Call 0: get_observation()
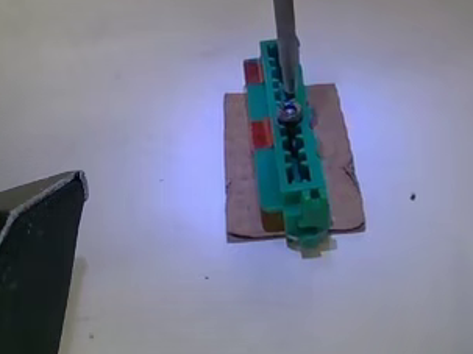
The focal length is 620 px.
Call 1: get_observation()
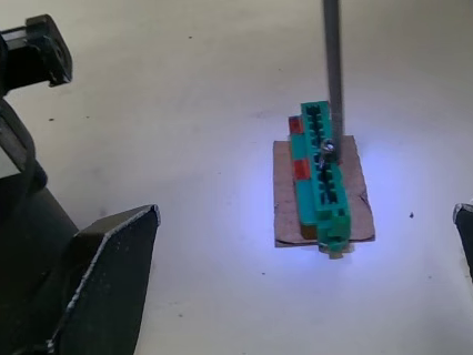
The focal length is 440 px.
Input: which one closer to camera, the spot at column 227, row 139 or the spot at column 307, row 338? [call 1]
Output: Between the spot at column 307, row 338 and the spot at column 227, row 139, the nearer to the camera turns out to be the spot at column 307, row 338.
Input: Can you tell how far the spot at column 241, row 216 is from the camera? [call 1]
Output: The z-distance from the camera to the spot at column 241, row 216 is 13.0 centimetres.
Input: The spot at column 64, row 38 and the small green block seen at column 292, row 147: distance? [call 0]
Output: The spot at column 64, row 38 and the small green block seen at column 292, row 147 sit about 8.6 centimetres from each other.
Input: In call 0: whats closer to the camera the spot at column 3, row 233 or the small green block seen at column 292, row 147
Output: When the spot at column 3, row 233 and the small green block seen at column 292, row 147 are compared by distance to the camera, the closer is the spot at column 3, row 233.
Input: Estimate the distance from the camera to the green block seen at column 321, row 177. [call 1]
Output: Relative to the camera, the green block seen at column 321, row 177 sits at a depth of 11.7 centimetres.
